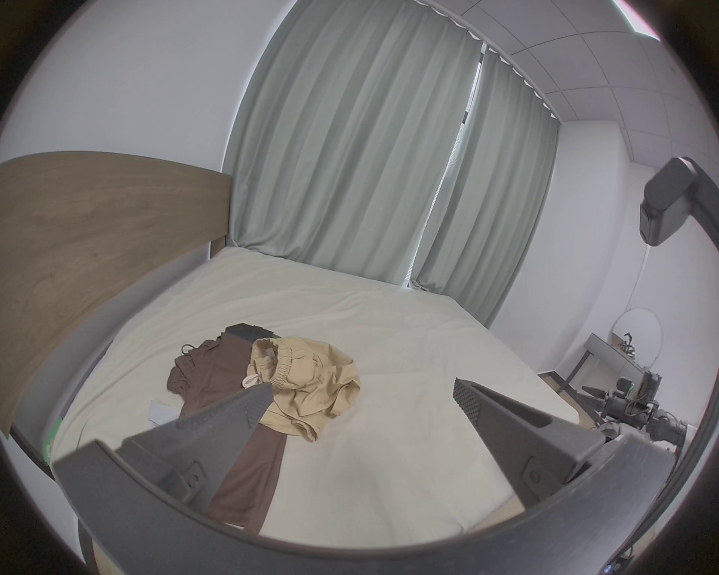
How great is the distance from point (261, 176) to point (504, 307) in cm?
265.6

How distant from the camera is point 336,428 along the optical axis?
0.396m

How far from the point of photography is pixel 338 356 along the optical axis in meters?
0.524

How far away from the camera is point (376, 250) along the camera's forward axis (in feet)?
4.863

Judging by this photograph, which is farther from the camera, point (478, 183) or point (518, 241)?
point (518, 241)

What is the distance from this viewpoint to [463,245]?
1.593m

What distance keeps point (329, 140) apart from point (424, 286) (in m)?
1.371

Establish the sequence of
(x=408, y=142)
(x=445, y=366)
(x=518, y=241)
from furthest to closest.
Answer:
(x=518, y=241), (x=408, y=142), (x=445, y=366)

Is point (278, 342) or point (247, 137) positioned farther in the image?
point (247, 137)

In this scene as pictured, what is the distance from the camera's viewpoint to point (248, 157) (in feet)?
3.197

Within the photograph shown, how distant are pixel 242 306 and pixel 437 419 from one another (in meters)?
0.778

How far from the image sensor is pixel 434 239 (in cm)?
154.9

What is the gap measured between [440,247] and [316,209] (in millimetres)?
1028

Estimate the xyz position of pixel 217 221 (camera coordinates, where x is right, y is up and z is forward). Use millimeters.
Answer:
(-843, 395, 964)

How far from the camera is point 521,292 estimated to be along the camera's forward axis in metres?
1.773

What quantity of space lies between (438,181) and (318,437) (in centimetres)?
164.9

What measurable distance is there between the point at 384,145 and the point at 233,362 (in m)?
1.459

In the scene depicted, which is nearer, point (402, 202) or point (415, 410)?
point (415, 410)

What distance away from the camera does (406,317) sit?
1081 millimetres

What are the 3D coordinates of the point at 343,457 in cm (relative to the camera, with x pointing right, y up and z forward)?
(-3.4, -36.4, 33.3)

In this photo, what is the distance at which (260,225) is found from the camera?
1.205 metres

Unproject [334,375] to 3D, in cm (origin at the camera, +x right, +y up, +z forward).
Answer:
(-6.1, -22.1, 46.3)

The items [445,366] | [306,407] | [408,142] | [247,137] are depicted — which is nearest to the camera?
[306,407]
